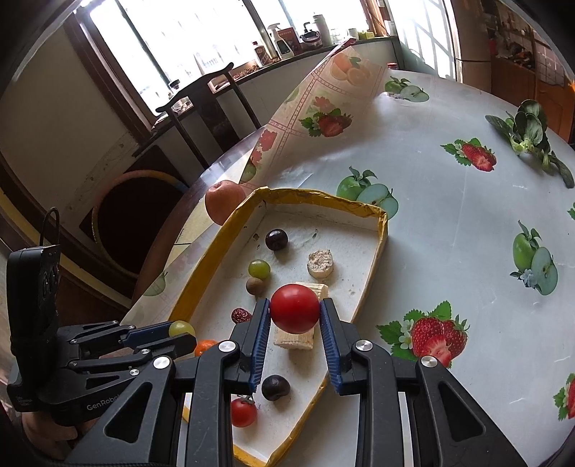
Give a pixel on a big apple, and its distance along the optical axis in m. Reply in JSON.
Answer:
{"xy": [224, 201], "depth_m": 0.322}

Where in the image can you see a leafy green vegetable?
(528,140)

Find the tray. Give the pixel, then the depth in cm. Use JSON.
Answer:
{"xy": [341, 232], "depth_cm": 26.9}

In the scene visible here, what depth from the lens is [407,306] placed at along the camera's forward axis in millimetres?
196

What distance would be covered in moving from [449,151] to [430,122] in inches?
2.75

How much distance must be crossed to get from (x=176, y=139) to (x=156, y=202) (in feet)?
1.355

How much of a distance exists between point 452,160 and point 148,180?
1.360 metres

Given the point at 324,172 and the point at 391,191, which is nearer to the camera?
the point at 391,191

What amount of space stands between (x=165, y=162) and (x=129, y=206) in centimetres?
36.5

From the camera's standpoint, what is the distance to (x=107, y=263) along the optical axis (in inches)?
42.86

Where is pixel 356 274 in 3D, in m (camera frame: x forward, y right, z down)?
(0.233, 0.068, 0.029)

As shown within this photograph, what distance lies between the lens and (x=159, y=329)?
0.162 meters

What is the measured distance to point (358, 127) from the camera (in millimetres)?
323

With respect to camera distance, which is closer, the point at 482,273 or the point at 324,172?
the point at 482,273

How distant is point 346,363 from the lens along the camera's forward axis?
0.238 ft

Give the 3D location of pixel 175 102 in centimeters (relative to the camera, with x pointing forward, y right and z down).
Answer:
(87.0, -62.6, -77.0)

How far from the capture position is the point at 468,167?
0.717 feet

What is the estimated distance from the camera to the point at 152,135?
2.981 ft

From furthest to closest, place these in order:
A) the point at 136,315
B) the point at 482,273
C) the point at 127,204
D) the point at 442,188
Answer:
the point at 127,204 > the point at 136,315 > the point at 442,188 > the point at 482,273

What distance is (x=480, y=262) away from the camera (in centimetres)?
18.0

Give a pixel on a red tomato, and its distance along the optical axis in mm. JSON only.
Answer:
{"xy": [295, 308], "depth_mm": 112}
